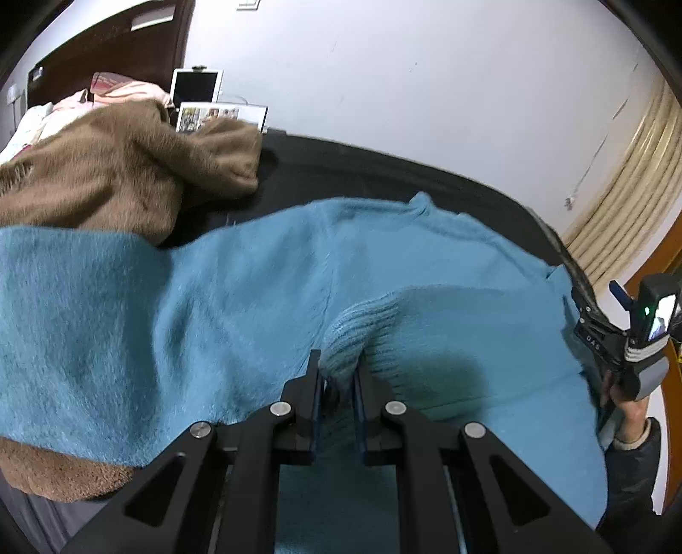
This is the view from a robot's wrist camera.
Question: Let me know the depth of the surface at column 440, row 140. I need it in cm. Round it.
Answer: The surface at column 440, row 140 sits about 80 centimeters away.

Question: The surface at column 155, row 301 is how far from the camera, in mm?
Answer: It's about 141 millimeters away.

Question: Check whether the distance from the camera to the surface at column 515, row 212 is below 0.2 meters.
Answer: No

